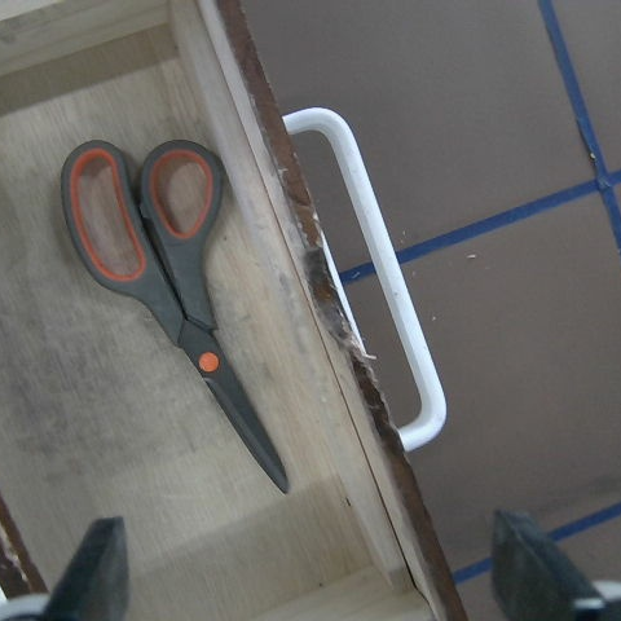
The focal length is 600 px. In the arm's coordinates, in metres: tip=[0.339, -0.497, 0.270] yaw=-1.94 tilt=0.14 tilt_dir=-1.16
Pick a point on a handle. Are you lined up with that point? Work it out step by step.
Handle: pixel (313, 119)
Going straight down, the gripper lands at: (258, 425)
Gap right in the image ≈ 0.024 m
Gap up in the image ≈ 0.143 m
Image right, in the arm's axes = (cos(yaw), sin(yaw)) = (cos(-1.94), sin(-1.94)) = (-0.361, -0.933)
Image up, in the arm's axes = (-sin(yaw), cos(yaw)) = (0.933, -0.361)
Move = gap right × image right + gap up × image up = 0.024 × (-0.361, -0.933) + 0.143 × (0.933, -0.361) = (0.125, -0.074) m
New position = tip + move = (0.339, -0.497) + (0.125, -0.074) = (0.464, -0.571) m
Distance to move = √(0.125² + (-0.074)²) = 0.145 m
Lined up (within 0.02 m)? 0.145 ≥ 0.02, so no
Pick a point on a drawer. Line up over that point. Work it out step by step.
Drawer: pixel (66, 414)
Going straight down, the gripper lands at: (258, 425)
Gap right in the image ≈ -0.095 m
Gap up in the image ≈ 0.009 m
Image right, in the arm's axes = (cos(yaw), sin(yaw)) = (cos(-1.94), sin(-1.94)) = (-0.361, -0.933)
Image up, in the arm's axes = (-sin(yaw), cos(yaw)) = (0.933, -0.361)
Move = gap right × image right + gap up × image up = -0.095 × (-0.361, -0.933) + 0.009 × (0.933, -0.361) = (0.043, 0.085) m
New position = tip + move = (0.339, -0.497) + (0.043, 0.085) = (0.382, -0.412) m
Distance to move = √(0.043² + 0.085²) = 0.095 m
Lined up to begin with (within 0.02 m)? 0.095 ≥ 0.02, so no
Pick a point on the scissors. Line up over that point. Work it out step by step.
Scissors: pixel (152, 261)
Going straight down, the gripper lands at: (258, 425)
Gap right in the image ≈ -0.051 m
Gap up in the image ≈ 0.083 m
Image right, in the arm's axes = (cos(yaw), sin(yaw)) = (cos(-1.94), sin(-1.94)) = (-0.361, -0.933)
Image up, in the arm's axes = (-sin(yaw), cos(yaw)) = (0.933, -0.361)
Move = gap right × image right + gap up × image up = -0.051 × (-0.361, -0.933) + 0.083 × (0.933, -0.361) = (0.096, 0.018) m
New position = tip + move = (0.339, -0.497) + (0.096, 0.018) = (0.435, -0.479) m
Distance to move = √(0.096² + 0.018²) = 0.098 m
Lined up to begin with (within 0.02 m)? 0.098 ≥ 0.02, so no
